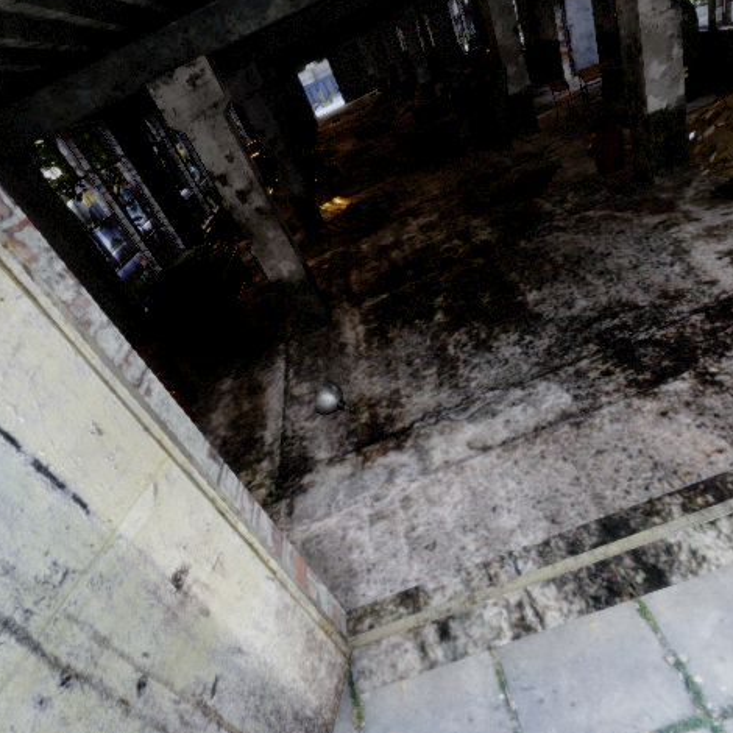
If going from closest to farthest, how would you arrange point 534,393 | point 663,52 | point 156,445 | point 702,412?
point 156,445 < point 702,412 < point 534,393 < point 663,52

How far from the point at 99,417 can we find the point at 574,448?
358 centimetres

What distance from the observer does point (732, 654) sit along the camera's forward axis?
2.67 metres

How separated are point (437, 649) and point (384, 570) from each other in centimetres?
78

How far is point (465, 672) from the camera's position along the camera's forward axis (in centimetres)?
320

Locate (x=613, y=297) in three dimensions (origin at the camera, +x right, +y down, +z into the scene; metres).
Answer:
(2.88, -0.80, 5.69)

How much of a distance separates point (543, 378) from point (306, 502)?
8.97 ft

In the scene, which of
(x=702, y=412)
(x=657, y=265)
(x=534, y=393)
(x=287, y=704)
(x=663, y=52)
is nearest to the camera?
(x=287, y=704)

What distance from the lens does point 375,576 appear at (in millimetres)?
3978

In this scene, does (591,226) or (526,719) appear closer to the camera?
(526,719)

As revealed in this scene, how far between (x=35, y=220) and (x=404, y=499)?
21.3ft

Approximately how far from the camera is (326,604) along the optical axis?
11.6 feet

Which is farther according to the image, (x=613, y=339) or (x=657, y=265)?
(x=657, y=265)

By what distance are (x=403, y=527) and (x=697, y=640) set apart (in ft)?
7.21

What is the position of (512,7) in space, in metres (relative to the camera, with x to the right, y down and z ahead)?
(3.32, -8.08, 11.36)

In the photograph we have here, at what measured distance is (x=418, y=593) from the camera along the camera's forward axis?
3692 millimetres

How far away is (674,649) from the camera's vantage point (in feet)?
9.22

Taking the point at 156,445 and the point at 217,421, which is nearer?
the point at 156,445

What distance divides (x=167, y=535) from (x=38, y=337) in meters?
1.02

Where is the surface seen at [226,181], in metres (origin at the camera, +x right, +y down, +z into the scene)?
(-1.90, -2.53, 7.07)

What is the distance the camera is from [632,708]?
267cm

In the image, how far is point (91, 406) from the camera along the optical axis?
7.02 ft

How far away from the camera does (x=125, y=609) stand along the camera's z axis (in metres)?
2.08
